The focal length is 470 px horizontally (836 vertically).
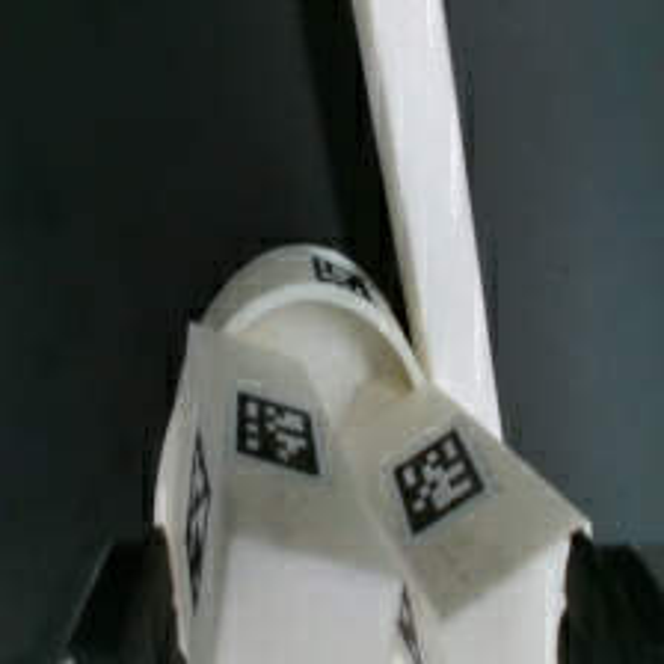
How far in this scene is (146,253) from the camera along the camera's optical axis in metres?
0.172

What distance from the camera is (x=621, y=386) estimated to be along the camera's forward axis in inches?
8.20

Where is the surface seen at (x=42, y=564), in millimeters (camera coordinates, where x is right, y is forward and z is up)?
(-118, 188, -54)

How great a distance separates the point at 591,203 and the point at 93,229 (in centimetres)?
19.1

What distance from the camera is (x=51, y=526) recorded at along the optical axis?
0.186 m

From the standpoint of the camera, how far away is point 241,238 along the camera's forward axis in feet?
0.574

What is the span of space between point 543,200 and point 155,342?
15.5 cm

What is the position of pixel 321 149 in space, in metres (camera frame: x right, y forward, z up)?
(-0.006, 0.173, 0.037)

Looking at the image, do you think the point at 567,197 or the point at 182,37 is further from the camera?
the point at 567,197

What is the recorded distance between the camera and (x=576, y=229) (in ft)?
0.629

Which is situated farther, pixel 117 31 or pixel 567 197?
pixel 567 197

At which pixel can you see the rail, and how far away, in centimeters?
[425,179], 14.7 centimeters

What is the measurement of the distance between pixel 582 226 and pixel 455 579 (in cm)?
12.2

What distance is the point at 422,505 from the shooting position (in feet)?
0.425

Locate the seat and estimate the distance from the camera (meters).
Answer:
(297, 297), 0.150 meters

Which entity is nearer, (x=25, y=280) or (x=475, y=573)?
(x=475, y=573)

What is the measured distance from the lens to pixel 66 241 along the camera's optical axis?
0.549 ft

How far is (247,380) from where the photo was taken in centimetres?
13.3
